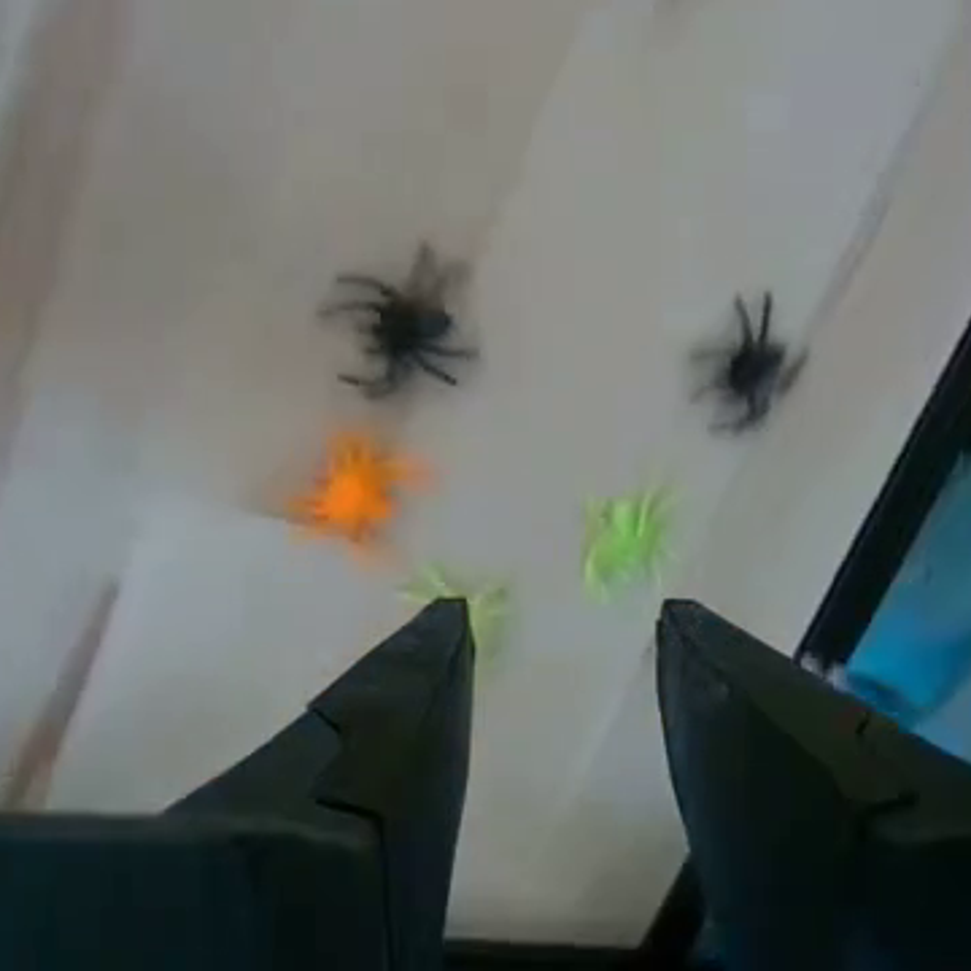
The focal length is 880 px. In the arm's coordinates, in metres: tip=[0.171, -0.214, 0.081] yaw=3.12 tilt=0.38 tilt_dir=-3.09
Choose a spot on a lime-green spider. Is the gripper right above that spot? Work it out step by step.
Lime-green spider: at (629, 524)
Going straight down, the gripper lands at: (376, 450)
Error right in the image ≈ 0.068 m
Error up in the image ≈ -0.028 m
Image right, in the arm's axes = (cos(yaw), sin(yaw)) = (cos(3.12), sin(3.12)) = (-1.000, 0.022)
Image up, in the arm's axes = (-sin(yaw), cos(yaw)) = (-0.022, -1.000)
Move = error right · image right + error up · image up = 0.068 · (-1.000, 0.022) + (-0.028) · (-0.022, -1.000) = (-0.067, 0.029) m
Goal = tip + move = (0.171, -0.214) + (-0.067, 0.029) = (0.104, -0.185) m
Length of the move = √((-0.067)² + 0.029²) = 0.073 m
Lined up (within 0.02 m)? 0.073 ≥ 0.02, so no
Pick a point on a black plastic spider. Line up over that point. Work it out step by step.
Black plastic spider: at (400, 325)
Going straight down, the gripper lands at: (376, 450)
Error right in the image ≈ 0.006 m
Error up in the image ≈ 0.028 m
Image right, in the arm's axes = (cos(yaw), sin(yaw)) = (cos(3.12), sin(3.12)) = (-1.000, 0.022)
Image up, in the arm's axes = (-sin(yaw), cos(yaw)) = (-0.022, -1.000)
Move = error right · image right + error up · image up = 0.006 · (-1.000, 0.022) + 0.028 · (-0.022, -1.000) = (-0.007, -0.028) m
Goal = tip + move = (0.171, -0.214) + (-0.007, -0.028) = (0.164, -0.242) m
Length of the move = √((-0.007)² + (-0.028)²) = 0.029 m
Already lined up (within 0.02 m)? 0.029 ≥ 0.02, so no
